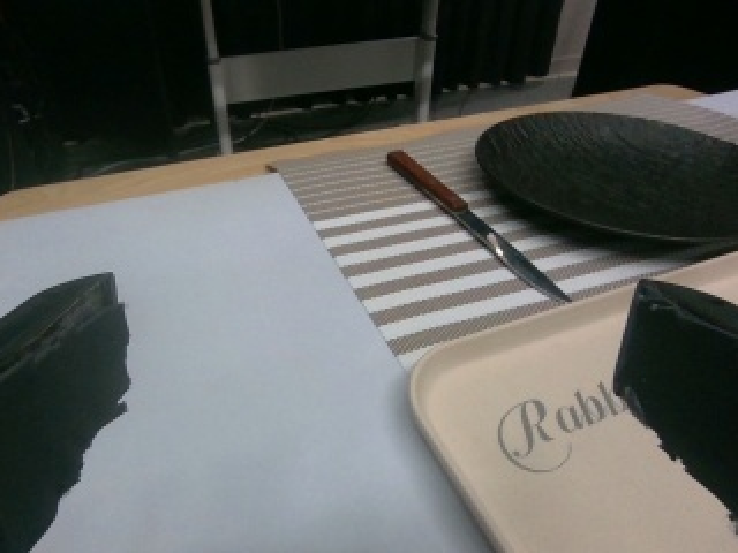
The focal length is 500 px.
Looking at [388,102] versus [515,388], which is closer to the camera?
[515,388]

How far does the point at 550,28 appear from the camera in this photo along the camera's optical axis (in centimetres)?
246.8

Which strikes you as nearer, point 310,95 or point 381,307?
point 381,307

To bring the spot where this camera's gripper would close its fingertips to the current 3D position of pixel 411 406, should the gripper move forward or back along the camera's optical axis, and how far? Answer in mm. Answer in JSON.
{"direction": "forward", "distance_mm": 101}

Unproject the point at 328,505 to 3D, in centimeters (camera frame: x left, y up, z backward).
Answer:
(1.6, -8.8, -19.0)

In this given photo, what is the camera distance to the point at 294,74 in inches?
66.21

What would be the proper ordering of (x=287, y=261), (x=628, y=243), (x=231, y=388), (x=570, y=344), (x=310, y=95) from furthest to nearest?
(x=310, y=95)
(x=628, y=243)
(x=287, y=261)
(x=570, y=344)
(x=231, y=388)

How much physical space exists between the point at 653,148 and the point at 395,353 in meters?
0.319

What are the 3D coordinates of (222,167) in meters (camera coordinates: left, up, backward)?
(0.137, 0.102, -0.457)

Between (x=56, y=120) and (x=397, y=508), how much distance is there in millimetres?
2024

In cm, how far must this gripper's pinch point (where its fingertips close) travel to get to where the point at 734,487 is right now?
6.9

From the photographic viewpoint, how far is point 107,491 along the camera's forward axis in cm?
18.8

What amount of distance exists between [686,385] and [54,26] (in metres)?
1.919

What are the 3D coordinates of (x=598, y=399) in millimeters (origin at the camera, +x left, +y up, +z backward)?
(-102, -55, -233)

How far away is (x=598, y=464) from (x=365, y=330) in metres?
0.120

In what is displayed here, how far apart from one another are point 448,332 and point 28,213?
34.7 centimetres

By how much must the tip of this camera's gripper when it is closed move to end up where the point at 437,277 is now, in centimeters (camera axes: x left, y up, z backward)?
(-4.1, 0.7, -19.0)

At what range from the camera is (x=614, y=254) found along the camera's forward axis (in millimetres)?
329

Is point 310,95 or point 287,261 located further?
point 310,95

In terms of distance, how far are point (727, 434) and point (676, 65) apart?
1476 mm

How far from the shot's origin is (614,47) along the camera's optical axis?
141.9 centimetres

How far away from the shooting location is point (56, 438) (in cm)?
6.7

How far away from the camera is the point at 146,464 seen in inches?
7.84

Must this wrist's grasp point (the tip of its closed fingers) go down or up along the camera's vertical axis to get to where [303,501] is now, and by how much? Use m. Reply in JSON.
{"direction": "down", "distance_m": 0.079}

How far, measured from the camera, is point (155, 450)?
0.204 m

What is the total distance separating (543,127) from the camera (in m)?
0.448

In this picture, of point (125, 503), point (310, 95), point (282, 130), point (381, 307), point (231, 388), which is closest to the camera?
point (125, 503)
